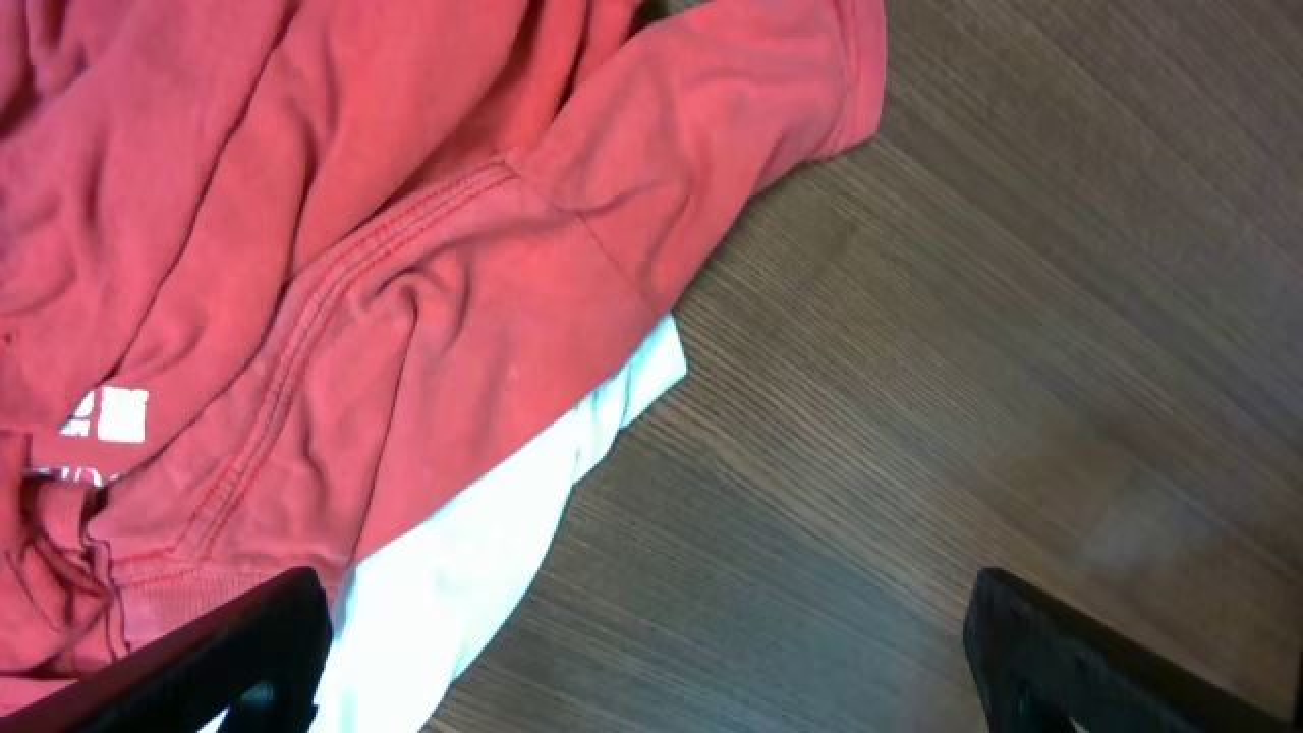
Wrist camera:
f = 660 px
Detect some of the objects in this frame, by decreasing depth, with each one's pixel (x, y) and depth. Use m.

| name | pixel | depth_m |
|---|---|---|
| white cloth | [410, 619] | 0.209 |
| red sweatshirt | [281, 282] | 0.174 |

